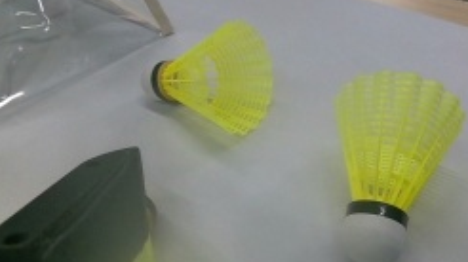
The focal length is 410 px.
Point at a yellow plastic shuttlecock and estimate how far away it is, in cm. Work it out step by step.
Position in the image: (400, 114)
Edges: (340, 231), (418, 75)
Apparent size = sqrt((418 - 340)^2 + (231 - 75)^2) = 174 px
Actual size: about 7.7 cm
Distance from the camera = focal length * actual size / apparent size = 410 * 7.7 / 174 = 18.1 cm
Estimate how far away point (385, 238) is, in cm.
16.4
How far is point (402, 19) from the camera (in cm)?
35.9
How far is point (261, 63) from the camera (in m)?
0.263
